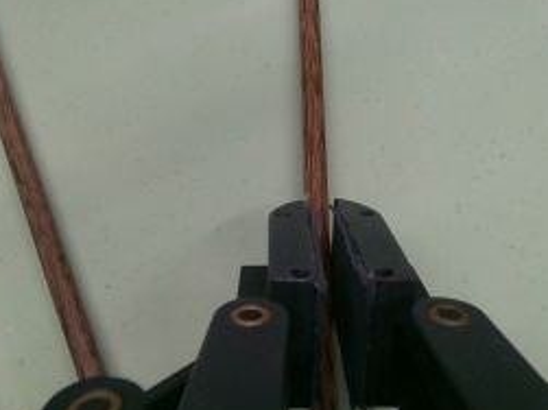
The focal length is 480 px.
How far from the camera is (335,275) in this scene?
9.2 cm

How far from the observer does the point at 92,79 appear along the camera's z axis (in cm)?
14.6

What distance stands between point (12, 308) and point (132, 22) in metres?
0.097

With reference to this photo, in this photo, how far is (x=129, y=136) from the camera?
0.136 m

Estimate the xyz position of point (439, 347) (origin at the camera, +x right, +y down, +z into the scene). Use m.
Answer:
(0.022, 0.019, 0.062)

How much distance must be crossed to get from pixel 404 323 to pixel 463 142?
0.254 feet

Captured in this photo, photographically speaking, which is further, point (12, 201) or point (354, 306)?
point (12, 201)

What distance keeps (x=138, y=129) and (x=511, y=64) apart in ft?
0.371

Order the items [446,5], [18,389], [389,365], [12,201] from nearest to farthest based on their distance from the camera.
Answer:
[389,365] → [18,389] → [12,201] → [446,5]

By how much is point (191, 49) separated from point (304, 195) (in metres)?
0.064

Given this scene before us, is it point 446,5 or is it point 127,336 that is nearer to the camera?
point 127,336

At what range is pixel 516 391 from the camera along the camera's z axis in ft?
0.177

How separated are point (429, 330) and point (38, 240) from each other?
0.097 metres

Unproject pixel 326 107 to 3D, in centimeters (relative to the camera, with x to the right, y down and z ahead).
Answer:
(1.5, -2.8, 13.8)

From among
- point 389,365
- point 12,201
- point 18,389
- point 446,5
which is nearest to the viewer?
point 389,365

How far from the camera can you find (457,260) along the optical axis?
0.381 feet

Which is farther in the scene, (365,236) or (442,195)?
(442,195)

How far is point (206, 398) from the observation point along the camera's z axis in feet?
0.178

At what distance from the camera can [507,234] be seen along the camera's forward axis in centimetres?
11.9

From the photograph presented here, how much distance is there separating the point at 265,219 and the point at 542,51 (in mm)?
101

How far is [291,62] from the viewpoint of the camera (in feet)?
0.482

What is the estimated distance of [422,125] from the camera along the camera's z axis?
0.135 meters

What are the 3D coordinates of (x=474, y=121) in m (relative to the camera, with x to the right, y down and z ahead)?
(0.057, -0.024, 0.135)
